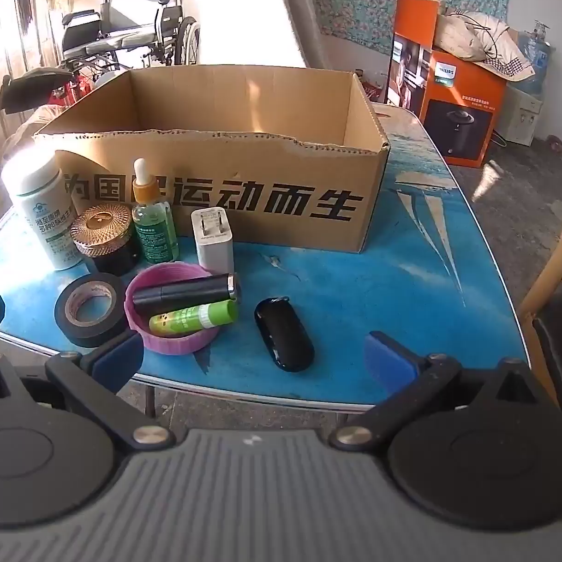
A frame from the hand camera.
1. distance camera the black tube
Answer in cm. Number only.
23.9
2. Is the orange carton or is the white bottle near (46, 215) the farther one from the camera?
orange carton
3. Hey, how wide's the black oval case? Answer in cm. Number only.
3.1
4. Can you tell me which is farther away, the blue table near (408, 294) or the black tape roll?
blue table
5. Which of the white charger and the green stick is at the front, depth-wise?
green stick
